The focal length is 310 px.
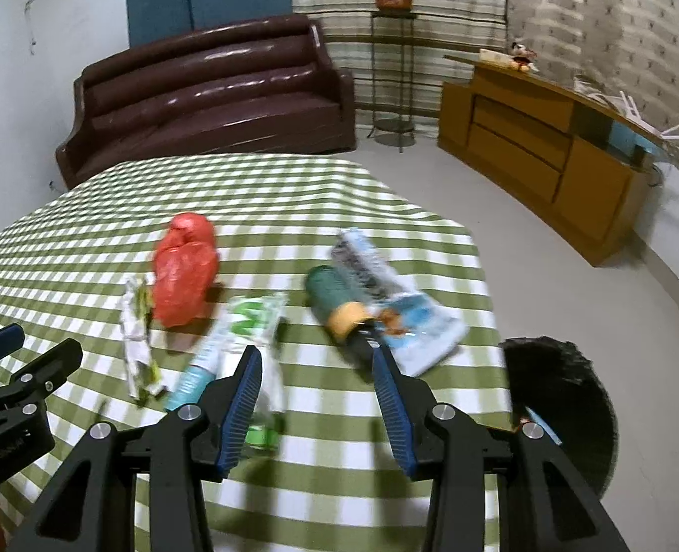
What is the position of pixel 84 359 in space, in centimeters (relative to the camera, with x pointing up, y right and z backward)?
(-6.0, -18.1, -15.9)

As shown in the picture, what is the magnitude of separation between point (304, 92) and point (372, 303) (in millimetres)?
2056

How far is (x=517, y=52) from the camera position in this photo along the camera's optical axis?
1151 mm

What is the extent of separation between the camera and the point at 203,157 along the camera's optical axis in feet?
1.480

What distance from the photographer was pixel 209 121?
1.479 m

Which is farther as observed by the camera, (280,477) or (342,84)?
(342,84)

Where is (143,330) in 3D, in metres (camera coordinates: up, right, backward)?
(-0.034, -0.121, -0.163)

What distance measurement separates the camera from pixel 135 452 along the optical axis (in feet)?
0.188

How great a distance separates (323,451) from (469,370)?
0.087 metres

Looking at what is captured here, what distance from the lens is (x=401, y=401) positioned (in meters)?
0.084

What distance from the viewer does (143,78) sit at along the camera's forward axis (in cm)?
142.9

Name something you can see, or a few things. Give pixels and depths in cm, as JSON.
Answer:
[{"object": "wooden sideboard", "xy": [543, 155], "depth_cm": 113.0}, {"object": "dark green bottle", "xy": [333, 300], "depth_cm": 17.1}, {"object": "dark round bin", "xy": [563, 405], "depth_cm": 26.8}, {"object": "blue-and-white printed wrapper", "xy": [398, 305], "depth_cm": 17.1}, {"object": "dark brown sofa", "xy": [213, 85], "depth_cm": 163.4}]

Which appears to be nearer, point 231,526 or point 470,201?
point 231,526

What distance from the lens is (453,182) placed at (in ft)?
4.993

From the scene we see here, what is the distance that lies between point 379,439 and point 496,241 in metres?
1.231

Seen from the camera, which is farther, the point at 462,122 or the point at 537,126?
the point at 462,122

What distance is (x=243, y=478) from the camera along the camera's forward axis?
0.116 m

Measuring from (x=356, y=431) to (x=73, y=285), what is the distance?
0.281 metres
